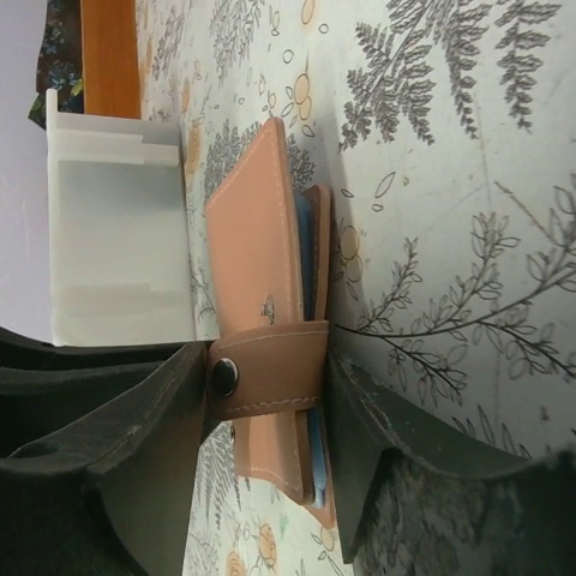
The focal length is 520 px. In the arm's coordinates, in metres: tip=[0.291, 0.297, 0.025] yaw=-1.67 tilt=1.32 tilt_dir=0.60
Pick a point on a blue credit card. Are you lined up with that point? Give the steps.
Blue credit card: pixel (315, 453)
Where the gripper would land if lowered straight down: (333, 352)
Gap right in the picture ~ 0.012 m, after correcting for the viewing angle (in raw pixels, the point is left of the landing spot)
Gap up in the picture ~ -0.026 m
Picture right, in the arm's axes = (cos(yaw), sin(yaw)) = (cos(-1.67), sin(-1.67)) = (-0.099, -0.995)
Picture up, in the arm's axes = (-sin(yaw), cos(yaw)) = (0.995, -0.099)
Move = gap right * picture right + gap up * picture up = 0.012 * (-0.099, -0.995) + (-0.026) * (0.995, -0.099) = (-0.027, -0.009) m
New position = tip + move = (0.291, 0.297) + (-0.027, -0.009) = (0.264, 0.288) m
Distance to move = sqrt((-0.027)**2 + (-0.009)**2) = 0.028 m
Lined up (within 0.02 m)? 0.028 >= 0.02, so no
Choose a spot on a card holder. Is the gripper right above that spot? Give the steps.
Card holder: pixel (269, 351)
Where the gripper would land if lowered straight down: (333, 352)
Gap right in the picture ~ 0.015 m, after correcting for the viewing angle (in raw pixels, the point is left of the landing spot)
Gap up in the picture ~ 0.004 m
Picture right, in the arm's axes = (cos(yaw), sin(yaw)) = (cos(-1.67), sin(-1.67)) = (-0.099, -0.995)
Picture up, in the arm's axes = (-sin(yaw), cos(yaw)) = (0.995, -0.099)
Move = gap right * picture right + gap up * picture up = 0.015 * (-0.099, -0.995) + 0.004 * (0.995, -0.099) = (0.002, -0.015) m
New position = tip + move = (0.291, 0.297) + (0.002, -0.015) = (0.293, 0.282) m
Distance to move = sqrt(0.002**2 + (-0.015)**2) = 0.015 m
Lined up (within 0.02 m)? 0.015 < 0.02, so yes
